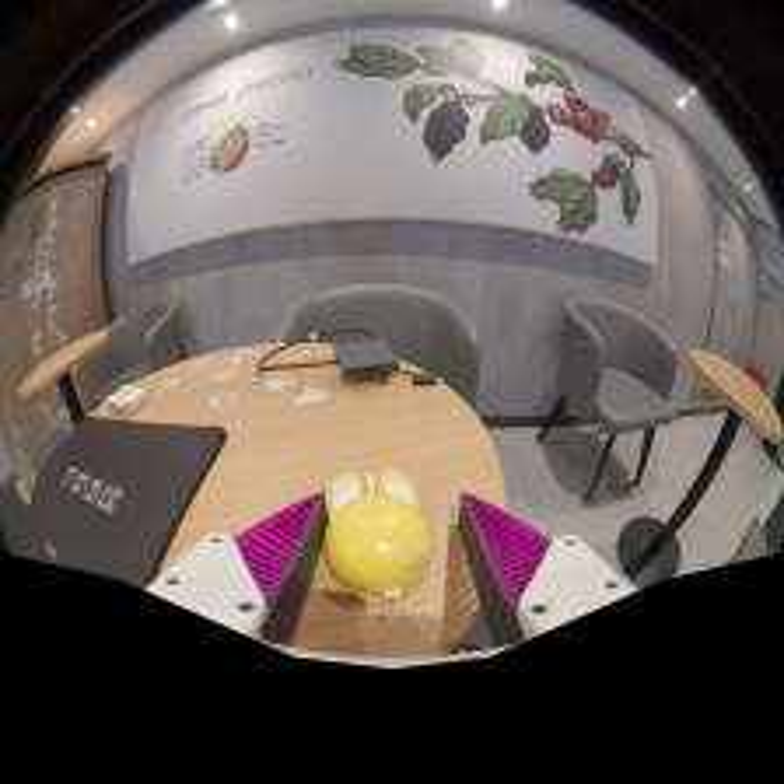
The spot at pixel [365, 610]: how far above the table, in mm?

Relative to the table, the height of the spot at pixel [365, 610] is 0 millimeters.

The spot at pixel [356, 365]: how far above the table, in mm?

Relative to the table, the height of the spot at pixel [356, 365] is 27 millimeters.

